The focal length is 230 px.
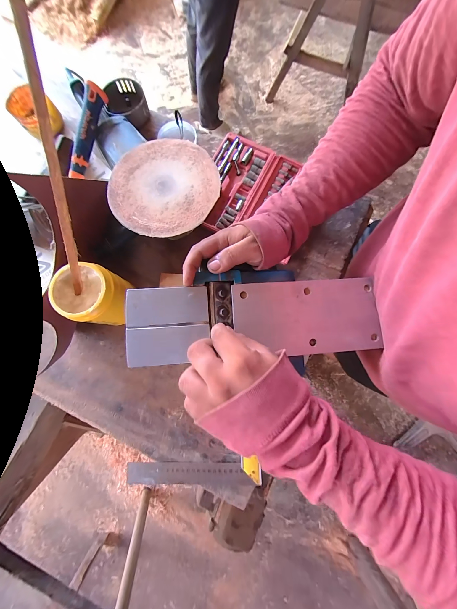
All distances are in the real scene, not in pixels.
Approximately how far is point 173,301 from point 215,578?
57.63 inches

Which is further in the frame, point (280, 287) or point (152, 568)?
point (152, 568)

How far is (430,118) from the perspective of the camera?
26.4 cm

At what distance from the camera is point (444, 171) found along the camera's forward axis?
0.611ft

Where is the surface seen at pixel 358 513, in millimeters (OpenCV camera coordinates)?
(103, 166, 195)

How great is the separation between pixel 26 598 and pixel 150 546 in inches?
31.30

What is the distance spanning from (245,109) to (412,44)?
159.4 cm

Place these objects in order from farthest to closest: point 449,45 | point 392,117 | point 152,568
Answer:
point 152,568
point 392,117
point 449,45

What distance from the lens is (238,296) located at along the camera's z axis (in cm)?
30.7

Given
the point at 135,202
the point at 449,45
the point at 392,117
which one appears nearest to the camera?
the point at 449,45

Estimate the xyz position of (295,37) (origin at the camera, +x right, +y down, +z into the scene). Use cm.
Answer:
(33.8, -138.2, 111.1)

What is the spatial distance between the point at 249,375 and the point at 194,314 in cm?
12.0

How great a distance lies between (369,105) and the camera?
0.896ft

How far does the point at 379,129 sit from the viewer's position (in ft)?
0.90

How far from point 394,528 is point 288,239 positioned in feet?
0.98

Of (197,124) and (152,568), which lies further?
(197,124)

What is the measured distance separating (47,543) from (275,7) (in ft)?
11.27

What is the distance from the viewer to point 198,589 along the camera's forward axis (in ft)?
3.51

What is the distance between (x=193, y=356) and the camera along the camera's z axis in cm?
23.2

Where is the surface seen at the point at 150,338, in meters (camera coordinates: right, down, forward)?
(-0.103, 0.042, 0.287)

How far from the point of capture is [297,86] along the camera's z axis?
1.44m

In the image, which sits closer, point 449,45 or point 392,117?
point 449,45

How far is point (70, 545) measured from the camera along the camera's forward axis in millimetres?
1072
